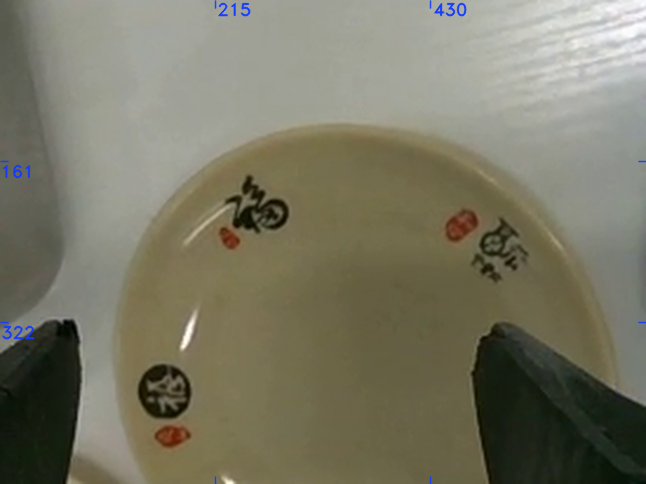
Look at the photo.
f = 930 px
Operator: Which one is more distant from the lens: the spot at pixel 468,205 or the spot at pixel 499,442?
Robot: the spot at pixel 468,205
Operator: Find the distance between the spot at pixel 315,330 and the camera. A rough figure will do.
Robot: approx. 28 centimetres
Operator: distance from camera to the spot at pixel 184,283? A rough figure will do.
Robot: approx. 29 centimetres
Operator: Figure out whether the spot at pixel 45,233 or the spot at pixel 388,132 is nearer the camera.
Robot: the spot at pixel 388,132
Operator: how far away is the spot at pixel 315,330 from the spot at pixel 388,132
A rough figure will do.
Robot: approx. 7 centimetres
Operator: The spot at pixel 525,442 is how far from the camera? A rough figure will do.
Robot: approx. 12 centimetres
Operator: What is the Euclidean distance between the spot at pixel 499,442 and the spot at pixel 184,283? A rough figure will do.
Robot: approx. 17 centimetres
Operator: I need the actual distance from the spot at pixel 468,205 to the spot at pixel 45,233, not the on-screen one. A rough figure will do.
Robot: approx. 15 centimetres
